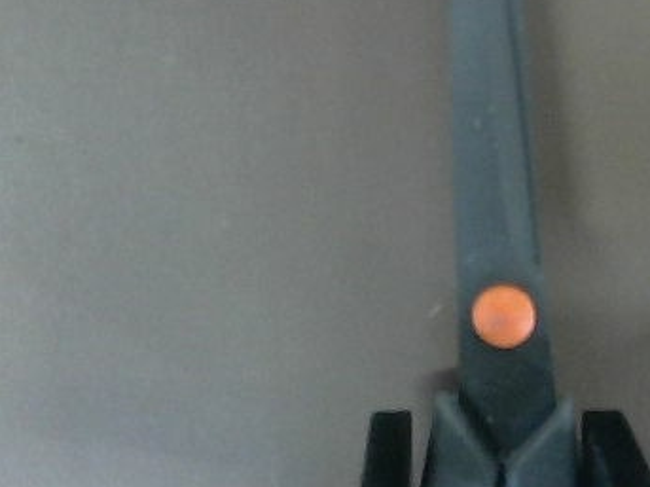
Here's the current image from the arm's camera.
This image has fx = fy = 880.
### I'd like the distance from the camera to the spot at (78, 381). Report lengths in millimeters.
In this image, the depth of the spot at (78, 381) is roughly 168 millimeters.

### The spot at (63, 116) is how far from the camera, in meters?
The spot at (63, 116) has a depth from the camera of 0.155 meters.

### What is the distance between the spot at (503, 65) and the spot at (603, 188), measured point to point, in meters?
Straight-line distance, the spot at (503, 65) to the spot at (603, 188): 0.027 meters.

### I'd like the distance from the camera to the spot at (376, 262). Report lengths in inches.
The spot at (376, 262) appears at a camera distance of 6.0 inches.

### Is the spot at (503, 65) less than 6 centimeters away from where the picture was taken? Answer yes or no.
no

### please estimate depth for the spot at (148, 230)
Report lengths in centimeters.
From where the picture was taken, the spot at (148, 230) is about 15.8 centimeters away.

